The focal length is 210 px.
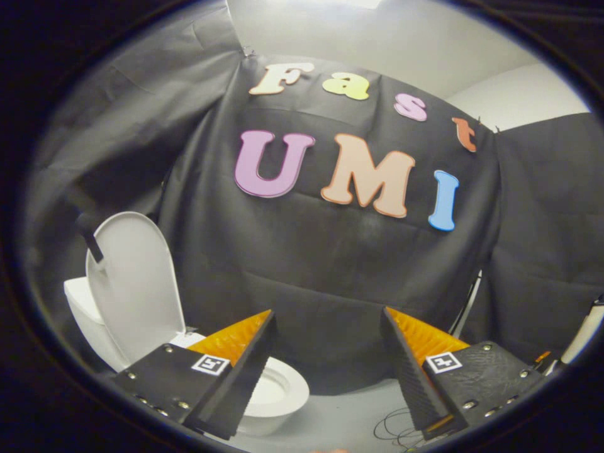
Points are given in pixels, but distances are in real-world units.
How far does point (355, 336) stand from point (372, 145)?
3.070ft

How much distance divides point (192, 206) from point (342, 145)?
67.4 cm

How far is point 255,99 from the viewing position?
0.798m

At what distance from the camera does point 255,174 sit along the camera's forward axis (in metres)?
0.786

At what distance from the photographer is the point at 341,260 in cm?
76.2

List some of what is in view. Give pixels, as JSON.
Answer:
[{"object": "pale floor", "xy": [351, 418]}, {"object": "white post", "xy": [584, 330]}, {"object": "white toilet", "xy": [88, 318]}]

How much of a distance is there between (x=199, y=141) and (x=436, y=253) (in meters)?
1.166

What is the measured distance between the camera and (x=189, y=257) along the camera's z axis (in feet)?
2.555

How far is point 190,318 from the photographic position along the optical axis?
78.9 centimetres

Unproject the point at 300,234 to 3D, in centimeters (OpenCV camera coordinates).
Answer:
(-0.7, 3.3, 77.2)

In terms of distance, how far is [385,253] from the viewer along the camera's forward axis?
75.9 cm

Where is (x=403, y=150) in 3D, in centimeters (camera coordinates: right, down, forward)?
(43.1, -39.4, 76.9)

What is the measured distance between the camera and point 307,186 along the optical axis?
2.533ft

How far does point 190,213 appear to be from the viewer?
77.7 centimetres

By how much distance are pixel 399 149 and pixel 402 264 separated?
1.876 feet
